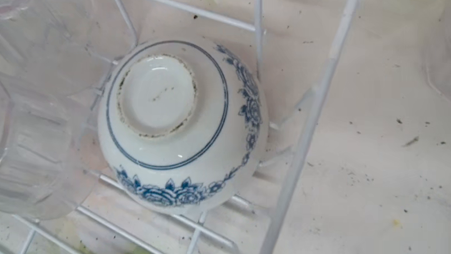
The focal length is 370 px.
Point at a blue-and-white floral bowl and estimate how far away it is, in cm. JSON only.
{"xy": [180, 111], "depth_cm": 20.5}
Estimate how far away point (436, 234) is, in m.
0.228
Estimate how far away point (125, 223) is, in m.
0.277
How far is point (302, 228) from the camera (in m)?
0.247
